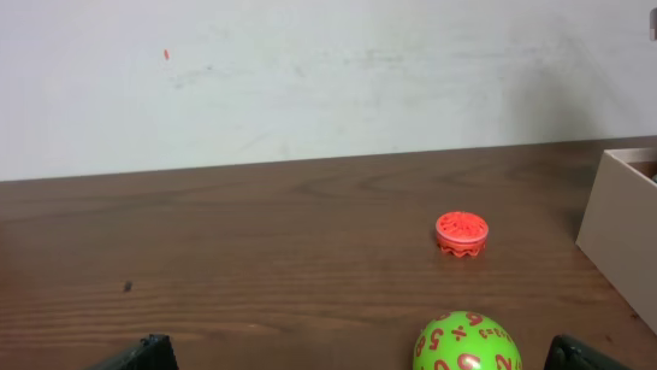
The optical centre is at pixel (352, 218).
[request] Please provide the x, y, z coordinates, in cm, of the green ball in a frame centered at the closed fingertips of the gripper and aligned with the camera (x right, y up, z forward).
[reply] (6.3, -4.2, 12.1)
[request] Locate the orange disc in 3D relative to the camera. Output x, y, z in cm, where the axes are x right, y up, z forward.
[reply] (10.8, -0.9, 39.2)
